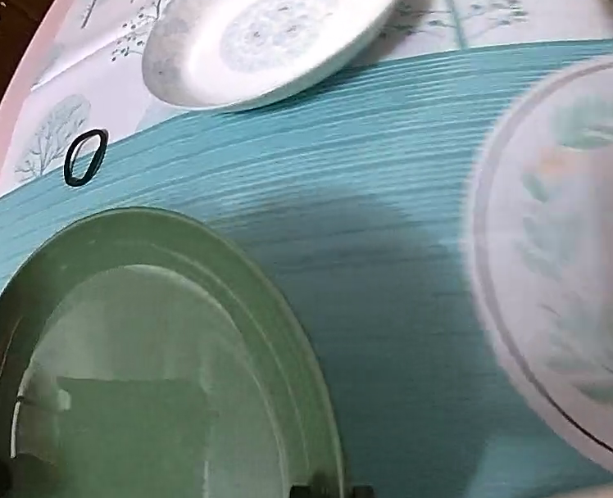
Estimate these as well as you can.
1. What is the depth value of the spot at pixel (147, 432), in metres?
0.150
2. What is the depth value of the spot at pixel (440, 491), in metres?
0.166
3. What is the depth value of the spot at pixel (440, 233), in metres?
0.207
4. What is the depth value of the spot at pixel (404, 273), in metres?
0.207
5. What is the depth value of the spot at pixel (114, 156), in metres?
0.325
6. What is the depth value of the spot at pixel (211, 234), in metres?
0.142
